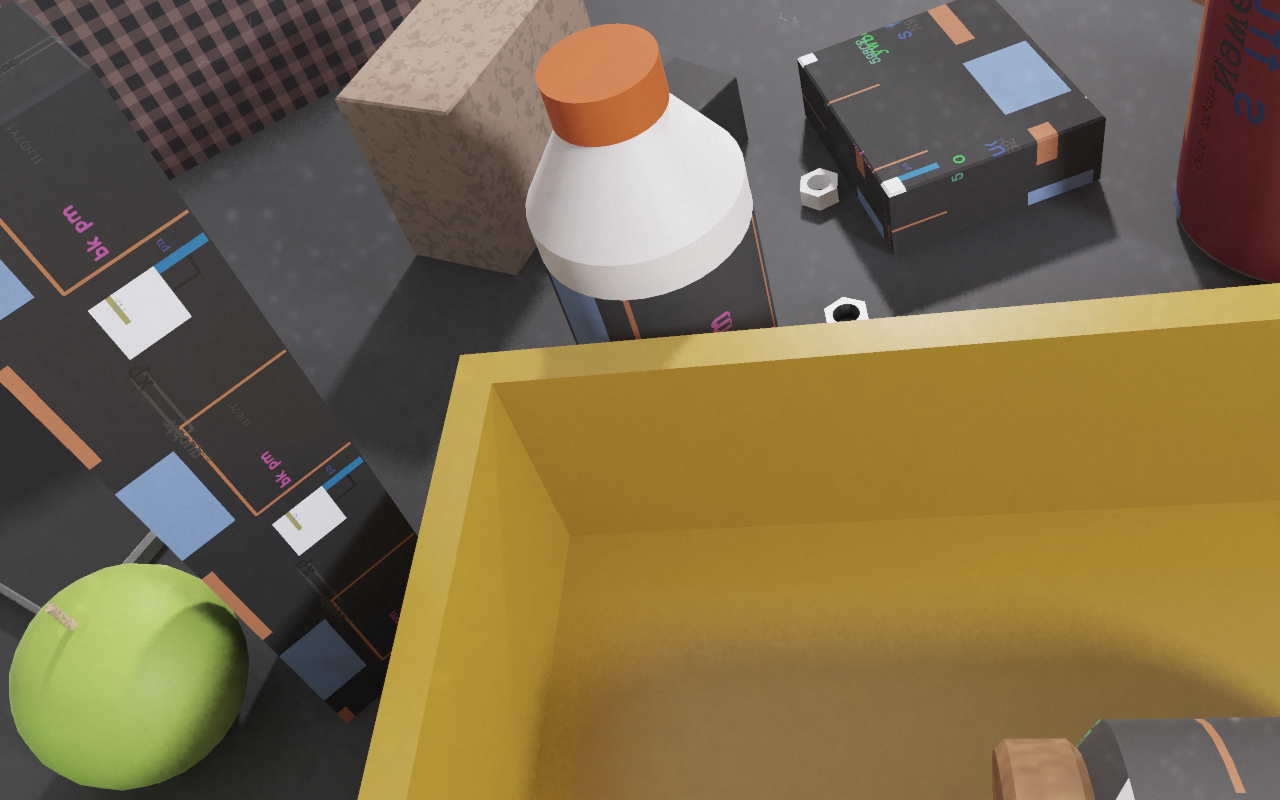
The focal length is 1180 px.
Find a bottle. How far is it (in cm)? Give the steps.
Pixel: (641, 200)
Endpoints: (526, 209), (744, 164)
Size in the image = sqrt((744 - 526)^2 + (209 - 164)^2) = 223 px
Real size: about 5.7 cm
Depth = focal length * real size / size in the image = 1180 * 5.7 / 223 = 30.2 cm
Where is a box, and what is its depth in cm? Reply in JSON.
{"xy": [460, 123], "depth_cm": 37.8}
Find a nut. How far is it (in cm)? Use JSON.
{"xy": [816, 183], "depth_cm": 41.7}
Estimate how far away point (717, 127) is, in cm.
30.6
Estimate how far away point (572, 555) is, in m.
0.343
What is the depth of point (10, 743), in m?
0.350
